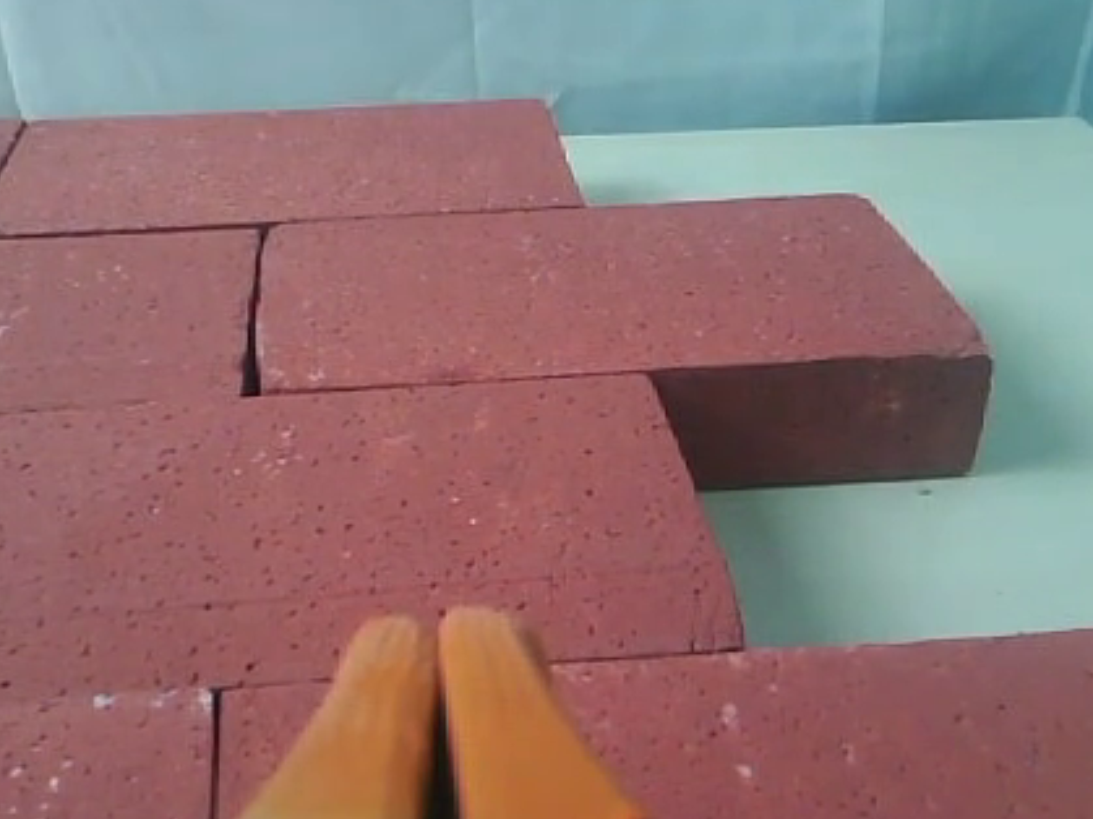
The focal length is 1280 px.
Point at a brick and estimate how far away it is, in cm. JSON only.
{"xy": [804, 345], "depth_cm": 41.5}
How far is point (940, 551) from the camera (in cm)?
40.6
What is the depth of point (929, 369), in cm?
41.3
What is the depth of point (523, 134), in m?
0.568
